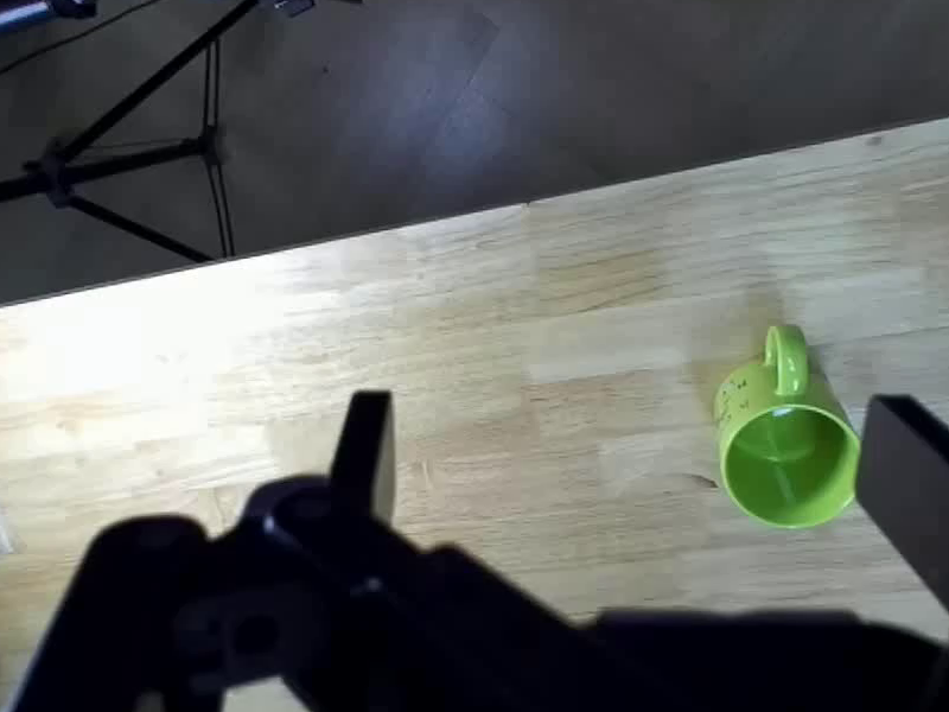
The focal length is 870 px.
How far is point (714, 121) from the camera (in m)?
1.28
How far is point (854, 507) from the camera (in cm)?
64.3
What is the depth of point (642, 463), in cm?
66.7
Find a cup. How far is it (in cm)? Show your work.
Pixel: (779, 459)
Opposite edges: (739, 365), (822, 524)
Size in the image = sqrt((822 - 739)^2 + (524 - 365)^2) = 179 px
Physical size: about 11.8 cm
Distance from the camera = focal length * physical size / size in the image = 870 * 11.8 / 179 = 57.4 cm
